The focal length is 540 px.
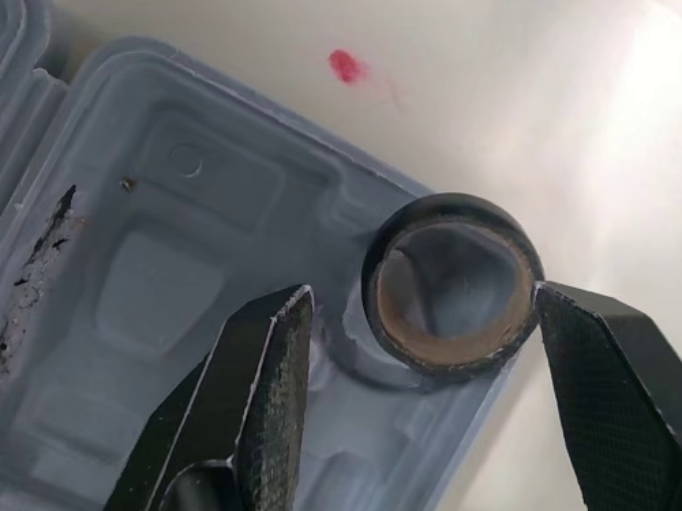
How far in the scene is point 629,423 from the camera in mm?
64

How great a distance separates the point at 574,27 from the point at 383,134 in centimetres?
5.3

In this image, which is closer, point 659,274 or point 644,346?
point 644,346

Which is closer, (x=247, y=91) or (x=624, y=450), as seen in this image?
(x=624, y=450)

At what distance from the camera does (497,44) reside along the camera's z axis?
0.126 metres

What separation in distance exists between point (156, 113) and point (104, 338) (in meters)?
0.052

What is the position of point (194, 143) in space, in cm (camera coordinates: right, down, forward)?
(-3.2, -2.5, 12.1)

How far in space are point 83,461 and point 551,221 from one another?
12.4 centimetres

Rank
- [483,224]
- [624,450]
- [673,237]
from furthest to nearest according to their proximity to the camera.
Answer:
[673,237], [483,224], [624,450]

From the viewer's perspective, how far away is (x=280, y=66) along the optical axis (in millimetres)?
125

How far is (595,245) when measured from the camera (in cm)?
12.7

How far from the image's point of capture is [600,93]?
12.7 cm

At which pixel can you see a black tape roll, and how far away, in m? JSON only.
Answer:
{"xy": [452, 282], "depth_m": 0.111}

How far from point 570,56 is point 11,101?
0.121 meters

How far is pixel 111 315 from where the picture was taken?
12.3 centimetres

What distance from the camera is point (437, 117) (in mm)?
127

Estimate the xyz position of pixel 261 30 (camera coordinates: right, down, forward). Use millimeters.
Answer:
(-18, -51, 124)

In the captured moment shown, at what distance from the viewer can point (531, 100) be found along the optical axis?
0.414 ft
